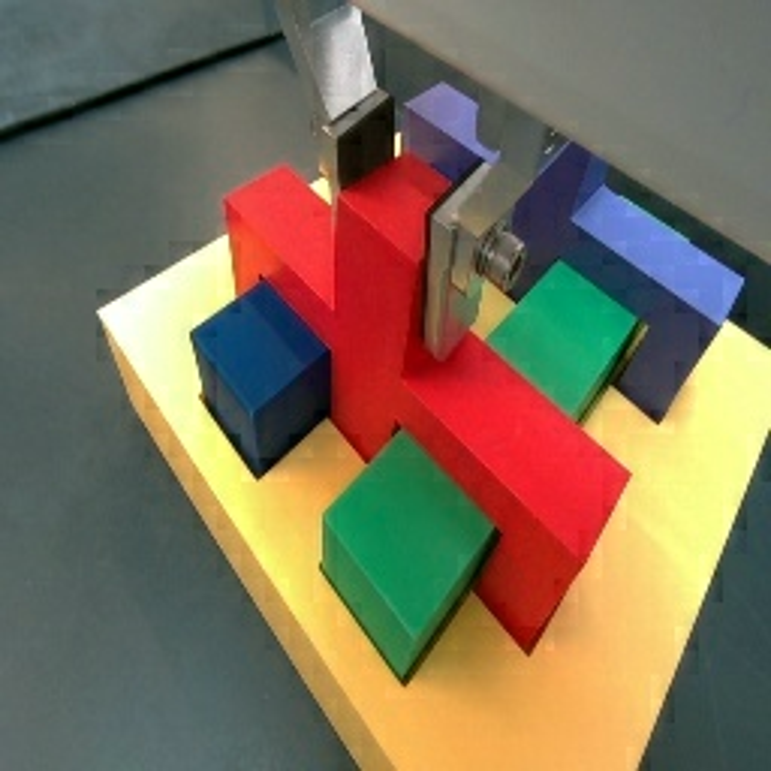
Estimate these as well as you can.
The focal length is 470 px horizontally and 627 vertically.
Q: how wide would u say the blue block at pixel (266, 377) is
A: 1.8 in.
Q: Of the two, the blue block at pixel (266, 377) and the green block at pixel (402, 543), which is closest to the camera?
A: The green block.
